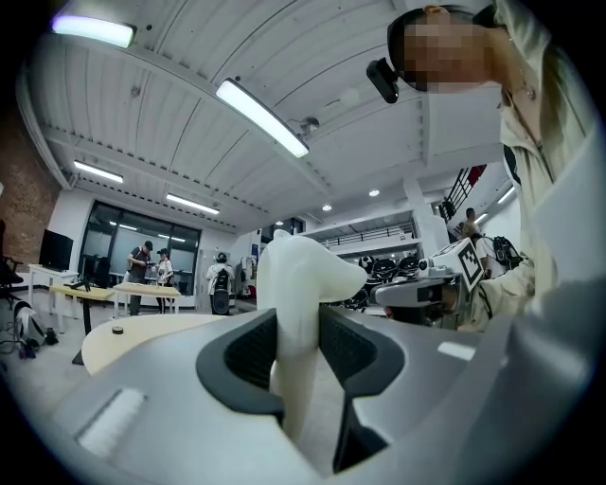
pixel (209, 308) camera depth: 3.43 metres
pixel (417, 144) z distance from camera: 1.66 metres
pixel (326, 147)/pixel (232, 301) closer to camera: Pixel (326, 147)
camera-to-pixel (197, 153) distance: 1.82 metres
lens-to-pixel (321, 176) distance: 2.62 metres
